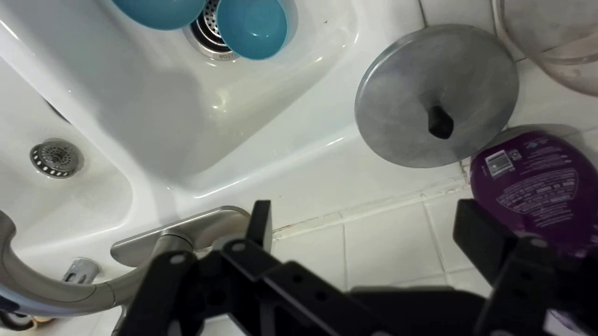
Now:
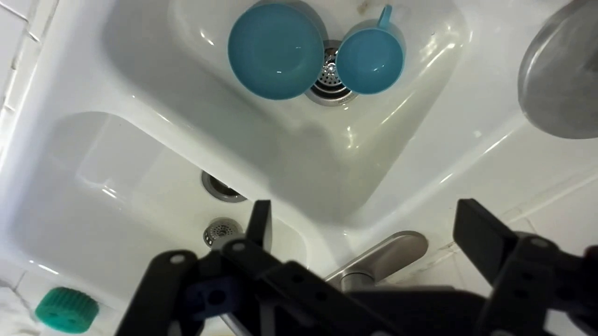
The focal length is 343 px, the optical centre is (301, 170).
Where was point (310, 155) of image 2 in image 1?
[173, 103]
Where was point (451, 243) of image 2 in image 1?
[275, 229]
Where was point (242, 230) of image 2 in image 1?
[84, 162]
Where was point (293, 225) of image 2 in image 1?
[120, 168]
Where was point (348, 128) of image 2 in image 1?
[222, 88]
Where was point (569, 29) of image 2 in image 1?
[406, 56]
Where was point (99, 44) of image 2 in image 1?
out of view
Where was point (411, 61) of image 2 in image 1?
[298, 42]
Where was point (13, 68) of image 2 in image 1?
out of view
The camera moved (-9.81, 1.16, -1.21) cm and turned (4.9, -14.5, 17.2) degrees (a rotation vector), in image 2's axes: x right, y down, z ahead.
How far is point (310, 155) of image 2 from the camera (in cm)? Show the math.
Match in image 1: (173, 103)
Lens distortion: small
Without the rotation = (173, 103) rotated by (-4.9, 14.5, -17.2) degrees = (256, 161)
Shift in x = 256 - 310 = -54 px
Pixels from centre = 256 - 301 = -45 px
Depth = (focal length · move right - pixels from centre · move ahead) / shift = (343 · (-9.81) - (-45) · (-1.21)) / (-54) = (-3364.83 - 54.45) / (-54) = -3419.28 / (-54) = 63.3 cm
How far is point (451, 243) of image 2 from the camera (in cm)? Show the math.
Match in image 1: (275, 229)
Lens distortion: small
Without the rotation = (275, 229) rotated by (-4.9, 14.5, -17.2) degrees = (386, 253)
Shift in x = 386 - 451 = -65 px
Pixels from centre = 386 - 301 = 85 px
Depth = (focal length · move right - pixels from centre · move ahead) / shift = (343 · (-9.81) - 85 · (-1.21)) / (-65) = (-3364.83 - (-102.85)) / (-65) = -3261.98 / (-65) = 50.2 cm
